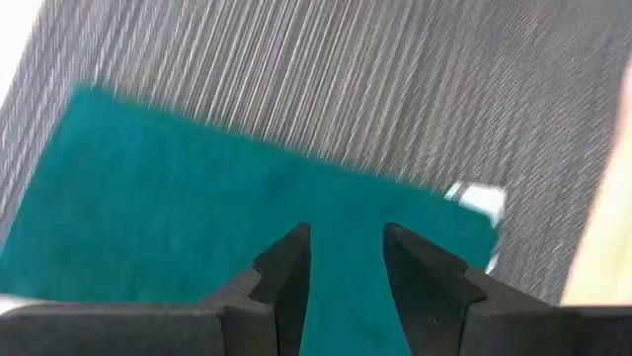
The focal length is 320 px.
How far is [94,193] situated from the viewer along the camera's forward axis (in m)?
0.187

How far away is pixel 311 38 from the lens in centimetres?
19.1

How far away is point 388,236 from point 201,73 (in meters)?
0.151

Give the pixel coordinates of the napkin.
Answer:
[197,198]

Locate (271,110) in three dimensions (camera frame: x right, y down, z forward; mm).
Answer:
(-28, -42, 191)

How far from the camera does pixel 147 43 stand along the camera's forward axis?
0.188m

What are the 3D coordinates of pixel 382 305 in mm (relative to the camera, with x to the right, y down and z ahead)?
(38, 74, 192)

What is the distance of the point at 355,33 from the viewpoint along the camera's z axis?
0.631 ft

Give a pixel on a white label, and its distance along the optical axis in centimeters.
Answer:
(478,201), 19.4 centimeters

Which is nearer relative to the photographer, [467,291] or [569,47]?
[467,291]

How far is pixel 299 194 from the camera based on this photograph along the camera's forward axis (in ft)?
0.629

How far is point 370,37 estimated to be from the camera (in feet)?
0.632

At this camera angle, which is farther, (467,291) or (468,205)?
(468,205)

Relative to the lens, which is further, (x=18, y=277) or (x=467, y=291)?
(x=18, y=277)

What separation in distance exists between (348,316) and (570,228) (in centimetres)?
14.8

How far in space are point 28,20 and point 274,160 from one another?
0.165 metres

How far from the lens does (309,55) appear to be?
191mm

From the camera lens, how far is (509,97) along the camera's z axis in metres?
0.196

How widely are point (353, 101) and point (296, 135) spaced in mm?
40
